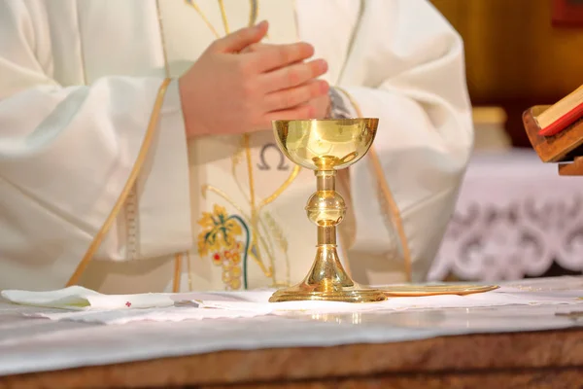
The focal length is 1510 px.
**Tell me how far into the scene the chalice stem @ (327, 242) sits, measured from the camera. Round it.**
Roughly 170 centimetres

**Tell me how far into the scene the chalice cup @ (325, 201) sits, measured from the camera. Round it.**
Roughly 168 centimetres

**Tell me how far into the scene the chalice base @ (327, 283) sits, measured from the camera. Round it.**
Roughly 168 centimetres

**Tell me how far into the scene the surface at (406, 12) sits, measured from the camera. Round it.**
Roughly 240 centimetres

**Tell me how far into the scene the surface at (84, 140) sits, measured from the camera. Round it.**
Roughly 202 centimetres

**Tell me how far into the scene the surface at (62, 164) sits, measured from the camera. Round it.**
Roughly 202 centimetres

